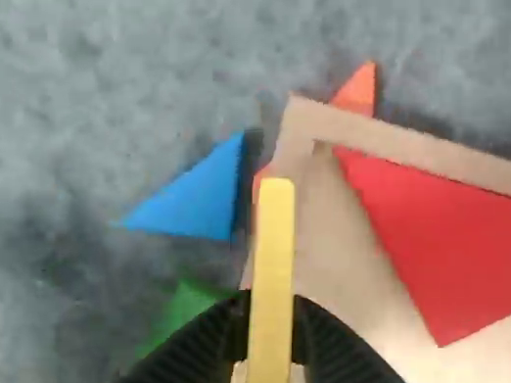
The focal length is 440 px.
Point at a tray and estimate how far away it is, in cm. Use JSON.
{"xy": [438, 156], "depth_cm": 13.5}
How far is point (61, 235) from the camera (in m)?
0.18
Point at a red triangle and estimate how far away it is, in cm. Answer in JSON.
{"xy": [467, 244], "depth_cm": 13.9}
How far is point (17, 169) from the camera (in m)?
0.18
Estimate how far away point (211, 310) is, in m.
0.12
